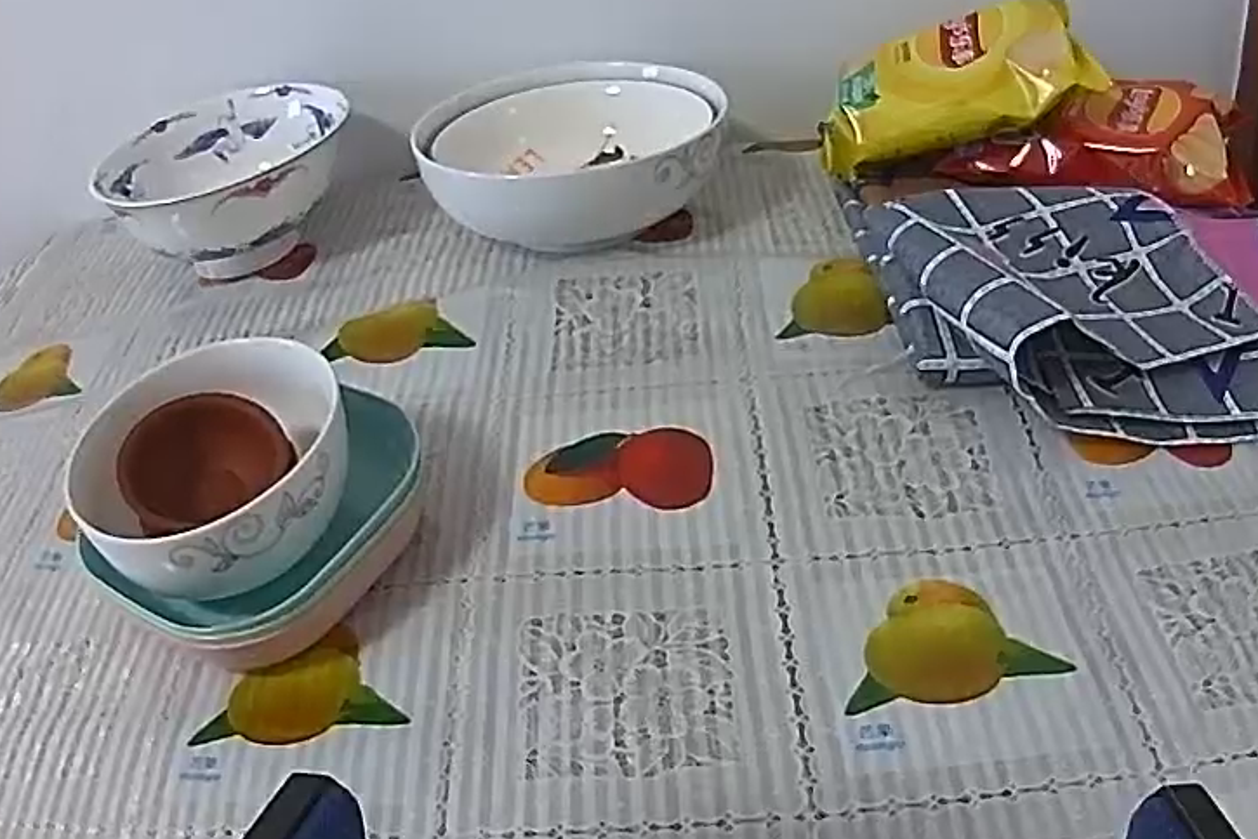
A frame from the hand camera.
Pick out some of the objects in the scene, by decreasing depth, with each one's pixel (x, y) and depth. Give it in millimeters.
1. white bowl: [576, 157]; 691 mm
2. red chip bag: [1166, 139]; 591 mm
3. white bowl: [225, 186]; 546 mm
4. teal tray: [384, 450]; 417 mm
5. brown wooden bowl: [192, 461]; 384 mm
6. white bowl: [259, 542]; 362 mm

